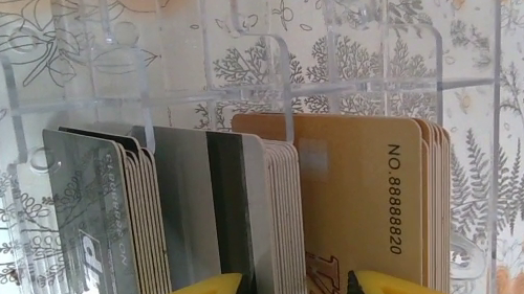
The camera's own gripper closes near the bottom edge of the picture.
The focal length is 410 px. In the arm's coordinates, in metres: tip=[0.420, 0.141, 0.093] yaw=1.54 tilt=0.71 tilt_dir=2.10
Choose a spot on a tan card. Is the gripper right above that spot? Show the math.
Tan card: at (375, 188)
Going straight down, the gripper lands at: (299, 291)
Gap right in the image ≈ 0.012 m
Gap up in the image ≈ 0.024 m
Image right, in the arm's axes = (cos(yaw), sin(yaw)) = (cos(1.54), sin(1.54)) = (0.031, 1.000)
Image up, in the arm's axes = (-sin(yaw), cos(yaw)) = (-1.000, 0.031)
Move = gap right × image right + gap up × image up = 0.012 × (0.031, 1.000) + 0.024 × (-1.000, 0.031) = (-0.024, 0.013) m
Target = tip + move = (0.420, 0.141) + (-0.024, 0.013) = (0.396, 0.154) m
Distance to move = √((-0.024)² + 0.013²) = 0.027 m
Lined up (within 0.02 m)? 0.027 ≥ 0.02, so no
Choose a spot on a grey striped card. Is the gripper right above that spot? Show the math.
Grey striped card: at (197, 199)
Going straight down, the gripper lands at: (299, 291)
Gap right in the image ≈ -0.016 m
Gap up in the image ≈ 0.021 m
Image right, in the arm's axes = (cos(yaw), sin(yaw)) = (cos(1.54), sin(1.54)) = (0.031, 1.000)
Image up, in the arm's axes = (-sin(yaw), cos(yaw)) = (-1.000, 0.031)
Move = gap right × image right + gap up × image up = -0.016 × (0.031, 1.000) + 0.021 × (-1.000, 0.031) = (-0.021, -0.015) m
Target = tip + move = (0.420, 0.141) + (-0.021, -0.015) = (0.399, 0.126) m
Distance to move = √((-0.021)² + (-0.015)²) = 0.026 m
Lined up (within 0.02 m)? 0.026 ≥ 0.02, so no
